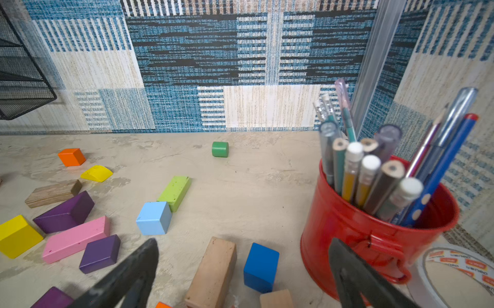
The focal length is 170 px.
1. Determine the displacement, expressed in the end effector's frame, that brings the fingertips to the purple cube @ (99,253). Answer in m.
Left by 0.168 m, then down by 0.099 m, then forward by 0.066 m
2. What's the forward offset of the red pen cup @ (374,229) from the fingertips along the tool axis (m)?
0.018 m
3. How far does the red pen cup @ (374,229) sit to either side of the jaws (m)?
Right by 0.084 m
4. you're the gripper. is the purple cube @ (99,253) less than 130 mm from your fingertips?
No
